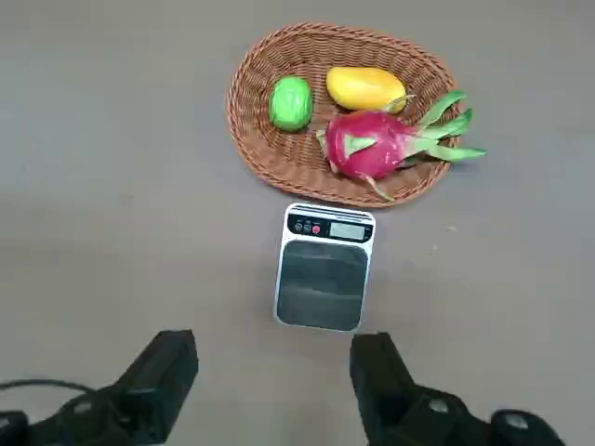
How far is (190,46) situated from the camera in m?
0.583

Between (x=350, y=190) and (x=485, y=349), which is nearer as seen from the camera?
(x=350, y=190)

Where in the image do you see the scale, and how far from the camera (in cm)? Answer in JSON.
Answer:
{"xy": [322, 284], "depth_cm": 59.3}

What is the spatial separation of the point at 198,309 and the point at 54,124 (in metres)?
0.399

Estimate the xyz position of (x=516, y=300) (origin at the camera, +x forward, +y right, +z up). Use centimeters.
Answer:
(60.7, 36.7, -12.6)

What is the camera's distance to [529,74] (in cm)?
56.7

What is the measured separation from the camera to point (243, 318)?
62.6cm

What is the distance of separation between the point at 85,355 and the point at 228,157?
1.450 feet

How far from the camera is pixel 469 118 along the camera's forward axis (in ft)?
1.632

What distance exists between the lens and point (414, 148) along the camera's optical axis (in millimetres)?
477

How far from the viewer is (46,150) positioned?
0.609 metres

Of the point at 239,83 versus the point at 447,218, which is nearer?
the point at 239,83

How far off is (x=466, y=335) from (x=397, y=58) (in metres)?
0.468

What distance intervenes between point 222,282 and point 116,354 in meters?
0.238

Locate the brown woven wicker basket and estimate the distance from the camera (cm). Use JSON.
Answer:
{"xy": [306, 177], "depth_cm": 56.7}

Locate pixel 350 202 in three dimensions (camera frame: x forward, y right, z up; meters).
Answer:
(0.539, 0.076, 0.037)

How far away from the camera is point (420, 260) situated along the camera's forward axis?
0.605 metres

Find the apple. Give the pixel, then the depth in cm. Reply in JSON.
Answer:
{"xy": [290, 102], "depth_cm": 51.0}

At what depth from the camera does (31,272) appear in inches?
24.89

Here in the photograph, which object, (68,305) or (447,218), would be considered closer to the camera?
(447,218)
